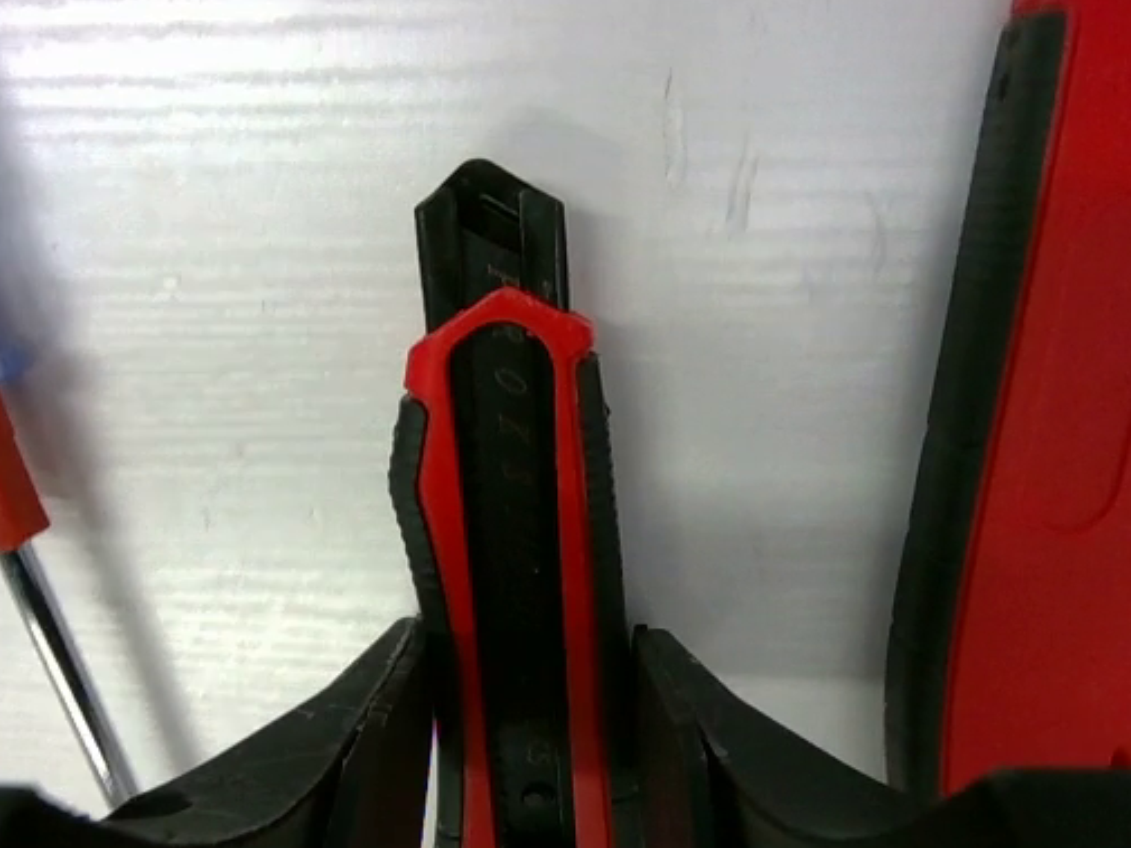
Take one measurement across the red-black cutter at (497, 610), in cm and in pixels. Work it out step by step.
True span ~ 3.0 cm
Opposite edges: (421, 615), (620, 604)
Span in the image = sqrt((620 - 421)**2 + (615 - 604)**2) = 199 px
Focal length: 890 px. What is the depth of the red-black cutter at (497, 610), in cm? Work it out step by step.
Distance from the camera = focal length * true span / span in the image = 890 * 3.0 / 199 = 13.4 cm
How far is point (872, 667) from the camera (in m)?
0.15
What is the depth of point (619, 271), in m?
0.13
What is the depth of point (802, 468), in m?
0.14
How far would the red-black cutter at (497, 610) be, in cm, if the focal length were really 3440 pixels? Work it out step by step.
Distance from the camera = focal length * true span / span in the image = 3440 * 3.0 / 199 = 51.9 cm
